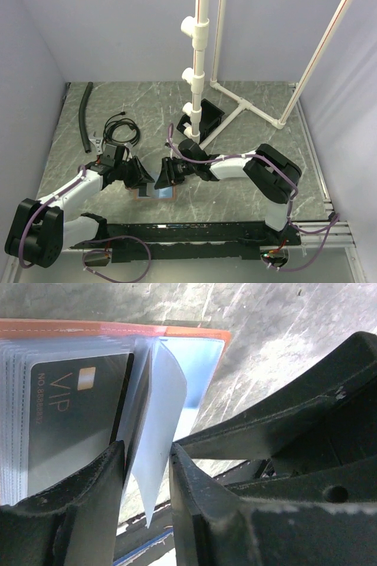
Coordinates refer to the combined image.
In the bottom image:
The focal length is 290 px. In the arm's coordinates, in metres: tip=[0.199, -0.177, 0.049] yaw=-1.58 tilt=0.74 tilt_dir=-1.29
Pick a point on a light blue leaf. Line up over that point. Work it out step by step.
Light blue leaf: pixel (161, 412)
Where the gripper would land: (123, 427)
Error right in the picture ≈ 0.017 m
Error up in the picture ≈ 0.010 m
Picture right, in the arm's axes = (cos(yaw), sin(yaw)) = (cos(-1.58), sin(-1.58)) = (-0.009, -1.000)
Picture up, in the arm's axes = (-sin(yaw), cos(yaw)) = (1.000, -0.009)
Move = error right * picture right + error up * picture up = 0.017 * (-0.009, -1.000) + 0.010 * (1.000, -0.009) = (0.010, -0.017) m
Goal = tip + move = (0.199, -0.177) + (0.010, -0.017) = (0.209, -0.194) m
Length of the move = sqrt(0.010^2 + (-0.017)^2) = 0.01972 m
Already lined up (within 0.02 m)? 0.01972 < 0.02, so yes
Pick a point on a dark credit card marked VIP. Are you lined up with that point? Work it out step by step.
Dark credit card marked VIP: pixel (76, 408)
Where the gripper would land: (123, 427)
Error right in the picture ≈ -0.022 m
Error up in the picture ≈ 0.023 m
Picture right, in the arm's axes = (cos(yaw), sin(yaw)) = (cos(-1.58), sin(-1.58)) = (-0.009, -1.000)
Picture up, in the arm's axes = (-sin(yaw), cos(yaw)) = (1.000, -0.009)
Move = error right * picture right + error up * picture up = -0.022 * (-0.009, -1.000) + 0.023 * (1.000, -0.009) = (0.023, 0.022) m
Goal = tip + move = (0.199, -0.177) + (0.023, 0.022) = (0.222, -0.155) m
Length of the move = sqrt(0.023^2 + 0.022^2) = 0.032 m
Lined up (within 0.02 m)? 0.032 >= 0.02, so no
